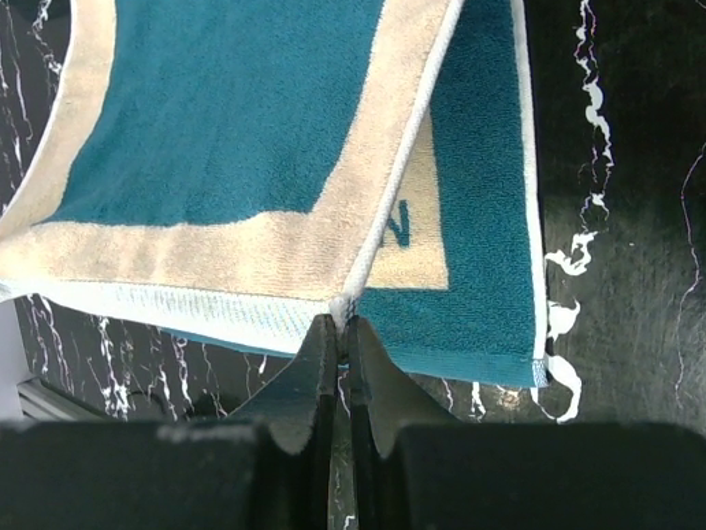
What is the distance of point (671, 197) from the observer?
0.722ft

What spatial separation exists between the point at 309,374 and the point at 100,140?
34.1cm

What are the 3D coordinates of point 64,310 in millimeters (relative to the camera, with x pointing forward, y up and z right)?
(615, -52, -333)

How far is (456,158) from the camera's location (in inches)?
10.76

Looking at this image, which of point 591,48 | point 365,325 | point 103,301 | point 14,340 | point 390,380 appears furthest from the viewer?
point 14,340

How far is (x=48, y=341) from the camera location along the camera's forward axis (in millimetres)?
668

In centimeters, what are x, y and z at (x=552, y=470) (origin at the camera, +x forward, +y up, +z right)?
(3.2, -1.2, 1.2)

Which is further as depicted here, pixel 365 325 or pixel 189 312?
pixel 189 312

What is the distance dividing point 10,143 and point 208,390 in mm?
390

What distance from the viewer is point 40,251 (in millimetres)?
319

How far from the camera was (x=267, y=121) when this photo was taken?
297 millimetres

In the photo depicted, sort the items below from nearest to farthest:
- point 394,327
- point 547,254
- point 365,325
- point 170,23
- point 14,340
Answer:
point 365,325 < point 547,254 < point 394,327 < point 170,23 < point 14,340

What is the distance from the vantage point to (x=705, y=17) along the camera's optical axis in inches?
7.85

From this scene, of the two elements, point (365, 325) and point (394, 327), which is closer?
point (365, 325)

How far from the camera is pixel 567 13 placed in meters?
0.23

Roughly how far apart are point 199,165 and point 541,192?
0.19m

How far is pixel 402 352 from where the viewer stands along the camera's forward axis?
0.32 m

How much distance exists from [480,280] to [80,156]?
288 mm

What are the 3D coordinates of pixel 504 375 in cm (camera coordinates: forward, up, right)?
(28.3, -5.8, 8.0)

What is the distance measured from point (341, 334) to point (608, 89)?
0.559 ft

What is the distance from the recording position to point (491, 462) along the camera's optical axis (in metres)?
0.03

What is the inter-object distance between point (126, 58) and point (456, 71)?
10.03 inches

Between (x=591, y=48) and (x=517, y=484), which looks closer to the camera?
(x=517, y=484)
